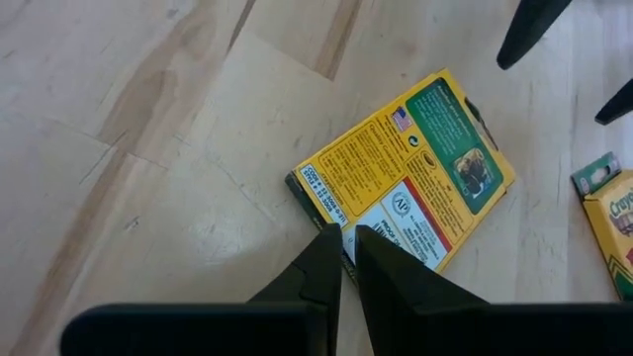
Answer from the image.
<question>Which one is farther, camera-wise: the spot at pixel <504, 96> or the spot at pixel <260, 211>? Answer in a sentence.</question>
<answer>It's the spot at pixel <504, 96>.</answer>
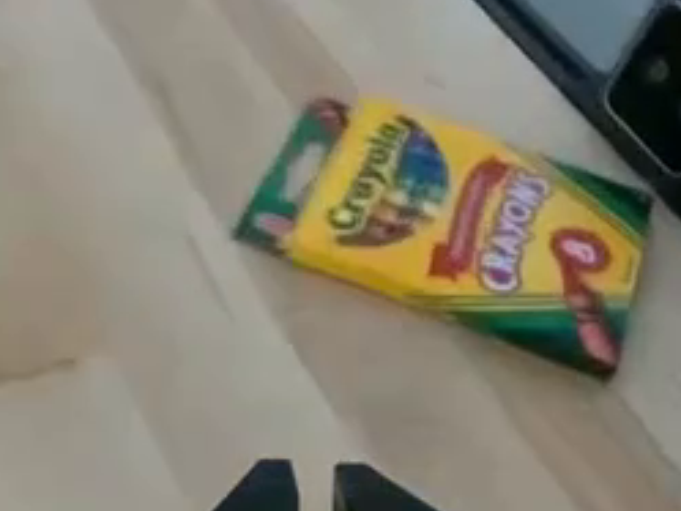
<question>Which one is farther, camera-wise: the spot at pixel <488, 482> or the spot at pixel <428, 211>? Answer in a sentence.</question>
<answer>It's the spot at pixel <428, 211>.</answer>
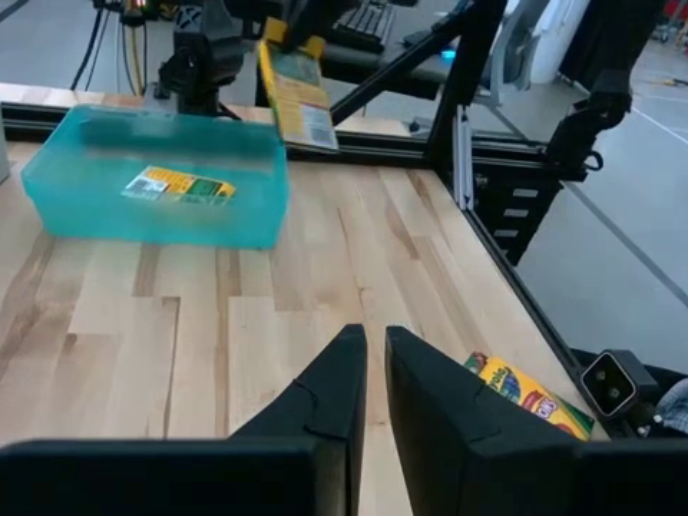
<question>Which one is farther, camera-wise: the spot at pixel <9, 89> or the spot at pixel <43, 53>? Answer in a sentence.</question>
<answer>It's the spot at pixel <43, 53>.</answer>
